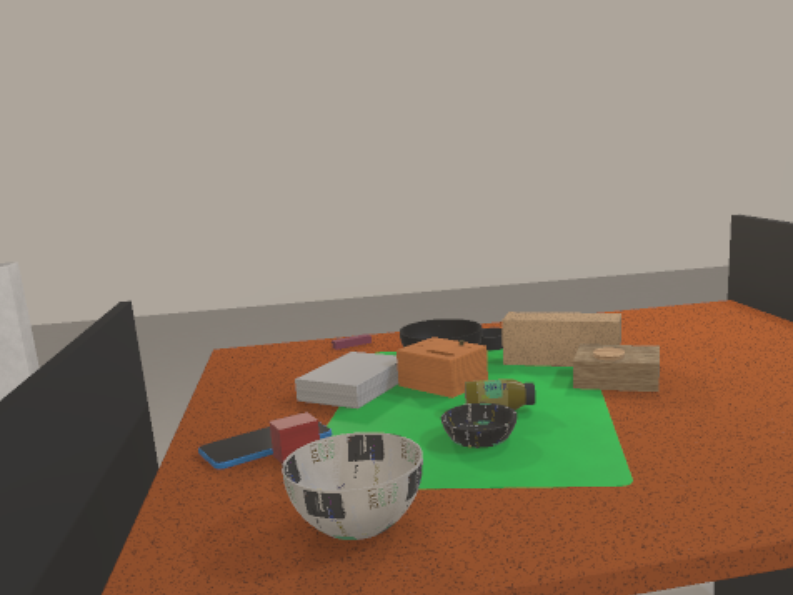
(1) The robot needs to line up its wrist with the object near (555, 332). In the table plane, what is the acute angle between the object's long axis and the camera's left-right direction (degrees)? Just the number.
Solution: 19
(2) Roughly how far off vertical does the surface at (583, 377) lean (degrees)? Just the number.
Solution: 0
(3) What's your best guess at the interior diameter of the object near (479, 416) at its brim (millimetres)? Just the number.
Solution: 87
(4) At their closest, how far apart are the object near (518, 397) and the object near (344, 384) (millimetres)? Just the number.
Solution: 142
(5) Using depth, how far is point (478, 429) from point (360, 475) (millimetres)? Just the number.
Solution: 200
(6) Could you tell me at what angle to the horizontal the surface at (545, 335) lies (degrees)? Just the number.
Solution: 90
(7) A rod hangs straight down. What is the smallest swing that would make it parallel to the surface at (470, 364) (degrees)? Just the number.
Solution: 1
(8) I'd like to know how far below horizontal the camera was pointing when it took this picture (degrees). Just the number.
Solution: 12
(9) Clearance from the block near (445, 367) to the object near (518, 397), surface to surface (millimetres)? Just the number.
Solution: 45
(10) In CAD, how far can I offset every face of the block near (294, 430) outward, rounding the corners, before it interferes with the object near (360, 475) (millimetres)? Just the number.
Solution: 110
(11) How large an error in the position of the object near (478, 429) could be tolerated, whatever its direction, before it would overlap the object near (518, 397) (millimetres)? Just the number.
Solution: 15
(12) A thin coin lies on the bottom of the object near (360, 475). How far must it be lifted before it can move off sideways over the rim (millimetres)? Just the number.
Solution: 60
